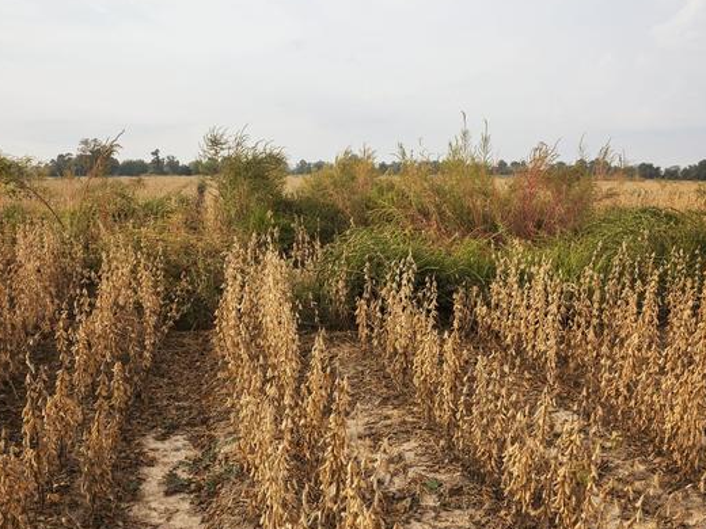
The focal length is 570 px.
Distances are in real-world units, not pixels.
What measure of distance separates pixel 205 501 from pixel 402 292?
2.20m

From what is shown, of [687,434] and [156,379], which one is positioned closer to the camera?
[687,434]

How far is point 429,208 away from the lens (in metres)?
9.03

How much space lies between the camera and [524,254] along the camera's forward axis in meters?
6.86

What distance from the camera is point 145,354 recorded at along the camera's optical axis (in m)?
4.75

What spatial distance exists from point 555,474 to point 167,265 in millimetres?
5728

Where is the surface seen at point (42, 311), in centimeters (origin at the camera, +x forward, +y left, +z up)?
(598, 324, -49)

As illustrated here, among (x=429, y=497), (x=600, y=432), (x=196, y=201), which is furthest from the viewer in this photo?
(x=196, y=201)

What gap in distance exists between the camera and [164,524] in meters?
3.16

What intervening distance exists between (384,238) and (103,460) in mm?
4326

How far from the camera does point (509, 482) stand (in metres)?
3.00

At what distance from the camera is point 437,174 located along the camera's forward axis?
381 inches

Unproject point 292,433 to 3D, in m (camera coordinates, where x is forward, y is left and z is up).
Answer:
(3.57, 0.38, -1.05)

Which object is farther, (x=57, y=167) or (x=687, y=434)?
(x=57, y=167)

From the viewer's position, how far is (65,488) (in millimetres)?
3391

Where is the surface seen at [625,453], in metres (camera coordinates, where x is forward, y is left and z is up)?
(3.72, -1.76, -1.23)

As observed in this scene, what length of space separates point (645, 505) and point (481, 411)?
0.99 m

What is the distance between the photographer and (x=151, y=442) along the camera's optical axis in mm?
4059

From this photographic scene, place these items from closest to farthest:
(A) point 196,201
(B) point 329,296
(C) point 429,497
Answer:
(C) point 429,497, (B) point 329,296, (A) point 196,201

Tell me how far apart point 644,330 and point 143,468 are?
11.7 ft

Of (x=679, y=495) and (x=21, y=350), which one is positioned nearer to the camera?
(x=679, y=495)

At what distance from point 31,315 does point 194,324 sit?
65.2 inches

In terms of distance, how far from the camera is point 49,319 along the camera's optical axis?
20.4 feet
